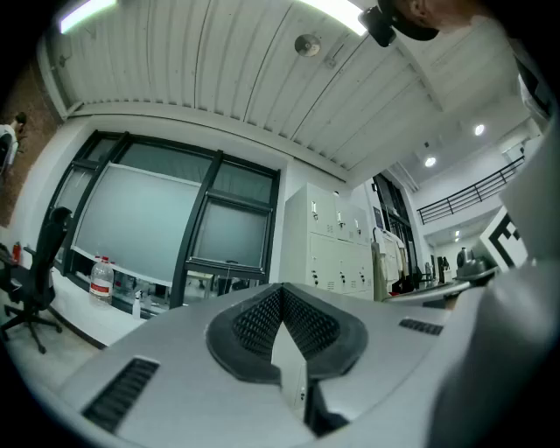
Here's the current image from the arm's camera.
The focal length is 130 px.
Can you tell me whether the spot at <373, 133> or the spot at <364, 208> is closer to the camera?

The spot at <373, 133>.

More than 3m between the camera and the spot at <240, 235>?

No.

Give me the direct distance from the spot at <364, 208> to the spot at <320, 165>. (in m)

~1.3m.

